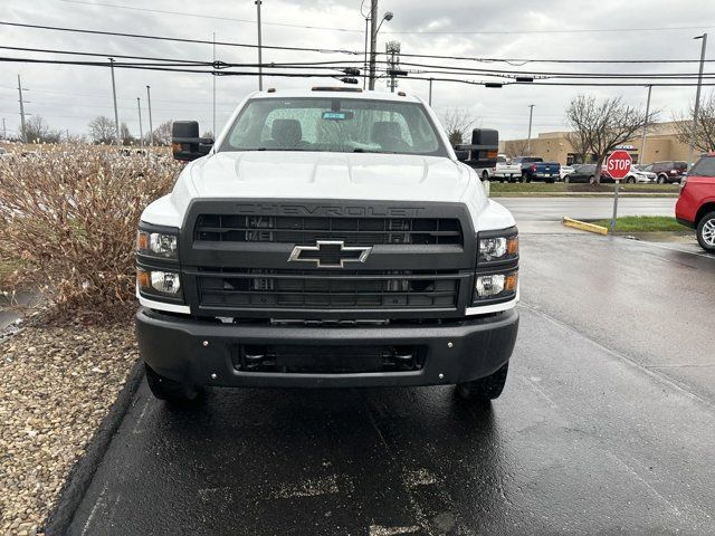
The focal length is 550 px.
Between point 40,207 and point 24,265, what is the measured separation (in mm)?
685

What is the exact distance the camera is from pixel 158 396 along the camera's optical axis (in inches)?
140

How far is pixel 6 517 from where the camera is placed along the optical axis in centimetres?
254

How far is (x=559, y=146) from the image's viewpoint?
251 feet

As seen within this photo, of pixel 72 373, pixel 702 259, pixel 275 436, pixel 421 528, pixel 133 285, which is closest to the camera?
pixel 421 528

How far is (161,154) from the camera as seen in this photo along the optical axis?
673cm

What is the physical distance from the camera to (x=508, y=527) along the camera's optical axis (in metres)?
2.59

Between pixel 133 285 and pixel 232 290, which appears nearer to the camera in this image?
pixel 232 290

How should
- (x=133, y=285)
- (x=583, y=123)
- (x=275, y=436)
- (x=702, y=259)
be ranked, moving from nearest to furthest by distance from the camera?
(x=275, y=436)
(x=133, y=285)
(x=702, y=259)
(x=583, y=123)

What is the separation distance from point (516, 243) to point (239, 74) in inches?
752

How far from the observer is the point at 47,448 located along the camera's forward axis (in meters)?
3.12

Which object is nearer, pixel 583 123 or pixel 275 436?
pixel 275 436

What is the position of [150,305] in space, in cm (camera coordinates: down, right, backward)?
(20, -109, -291)

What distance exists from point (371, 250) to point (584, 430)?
196 cm

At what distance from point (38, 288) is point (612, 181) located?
148ft

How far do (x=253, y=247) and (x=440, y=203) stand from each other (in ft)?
3.22

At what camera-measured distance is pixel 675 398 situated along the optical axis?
408 centimetres

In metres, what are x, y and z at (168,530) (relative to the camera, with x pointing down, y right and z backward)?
(1.19, -0.86, -2.51)

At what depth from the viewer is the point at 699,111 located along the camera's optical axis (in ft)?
122

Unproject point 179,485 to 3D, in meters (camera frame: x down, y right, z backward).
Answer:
(1.12, -0.92, -2.86)

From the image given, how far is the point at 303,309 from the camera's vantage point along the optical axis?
280 cm

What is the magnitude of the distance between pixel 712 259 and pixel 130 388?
10388mm

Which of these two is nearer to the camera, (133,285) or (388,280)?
(388,280)
